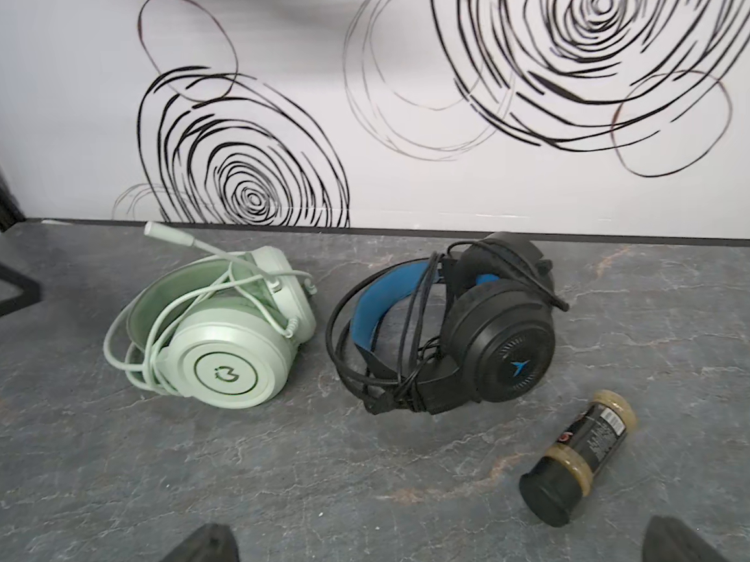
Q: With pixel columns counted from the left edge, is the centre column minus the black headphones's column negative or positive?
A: Negative.
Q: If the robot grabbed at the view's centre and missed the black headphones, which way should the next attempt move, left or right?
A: Right.
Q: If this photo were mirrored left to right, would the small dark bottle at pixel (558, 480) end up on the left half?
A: Yes.
